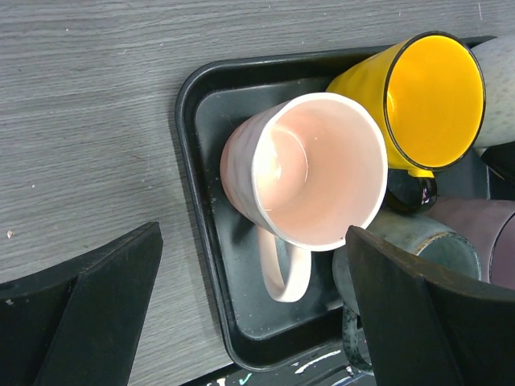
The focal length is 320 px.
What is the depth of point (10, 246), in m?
0.20
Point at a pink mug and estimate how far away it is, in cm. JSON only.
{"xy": [304, 165], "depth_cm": 25.8}
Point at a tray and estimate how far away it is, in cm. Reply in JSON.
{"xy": [267, 333], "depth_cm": 27.3}
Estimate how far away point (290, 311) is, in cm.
27.9
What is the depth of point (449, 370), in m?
0.07
